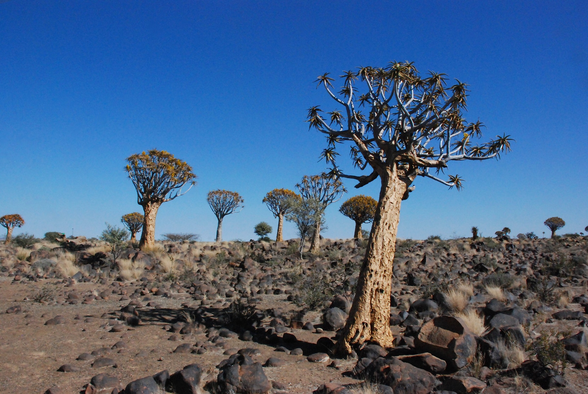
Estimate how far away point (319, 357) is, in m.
6.286
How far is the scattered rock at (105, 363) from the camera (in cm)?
545.0
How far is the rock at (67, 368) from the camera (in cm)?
590.0
